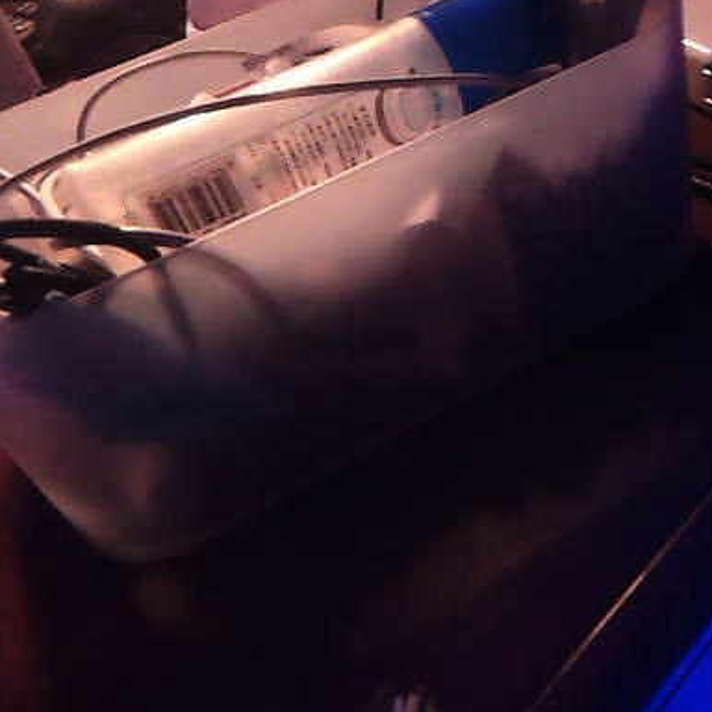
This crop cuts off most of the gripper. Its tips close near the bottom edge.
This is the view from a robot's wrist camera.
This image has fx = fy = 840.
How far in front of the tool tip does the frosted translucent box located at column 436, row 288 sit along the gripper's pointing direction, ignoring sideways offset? 0.147 m.
